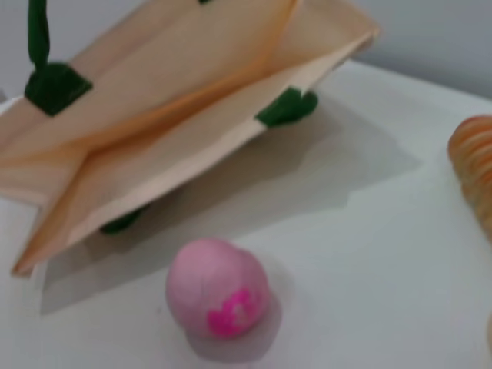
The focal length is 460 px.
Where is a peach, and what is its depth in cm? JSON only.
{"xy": [217, 286], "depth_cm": 27.5}
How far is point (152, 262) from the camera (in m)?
0.373
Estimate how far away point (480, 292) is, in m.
0.279
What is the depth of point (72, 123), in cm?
47.1
